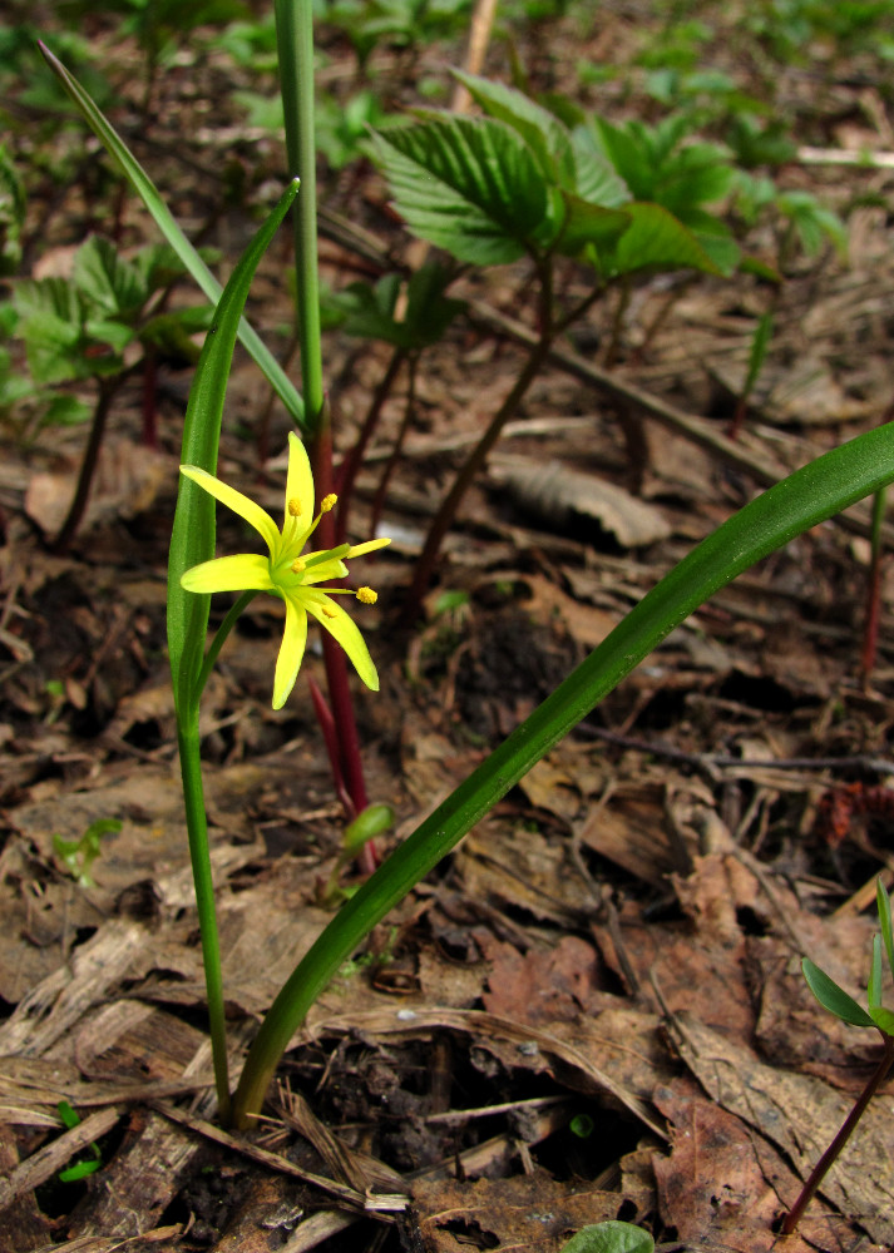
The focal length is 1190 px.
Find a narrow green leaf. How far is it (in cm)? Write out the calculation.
Location: (206, 459)
Edges: (179, 714), (296, 181)
Size in pixels = √((296 - 179)² + (714 - 181)²) = 546 px
Actual size ≈ 5.2 cm
Distance from the camera = focal length × actual size / size in pixels = 1190 × 5.2 / 546 = 11.3 cm
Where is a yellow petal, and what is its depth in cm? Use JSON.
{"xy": [290, 652], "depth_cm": 11.2}
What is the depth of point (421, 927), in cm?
17.0
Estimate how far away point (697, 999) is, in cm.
16.2
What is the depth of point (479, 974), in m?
0.163
